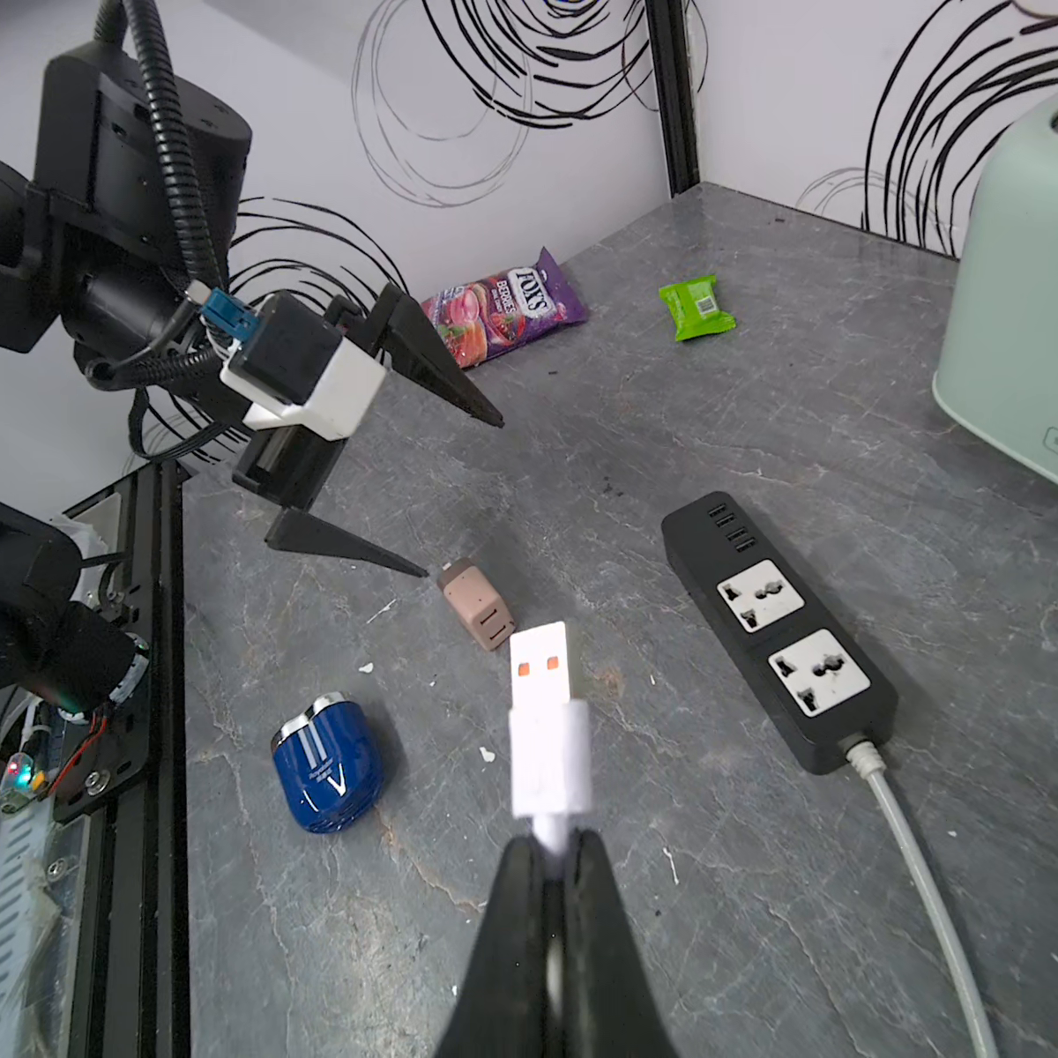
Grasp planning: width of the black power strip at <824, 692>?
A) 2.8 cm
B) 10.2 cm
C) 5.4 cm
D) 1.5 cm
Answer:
C
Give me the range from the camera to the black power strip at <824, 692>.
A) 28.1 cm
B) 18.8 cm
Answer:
A
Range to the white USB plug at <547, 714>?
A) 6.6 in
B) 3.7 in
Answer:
B
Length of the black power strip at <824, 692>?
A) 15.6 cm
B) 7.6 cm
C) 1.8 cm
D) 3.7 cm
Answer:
A
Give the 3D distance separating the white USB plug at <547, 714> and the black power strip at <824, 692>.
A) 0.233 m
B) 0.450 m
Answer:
A
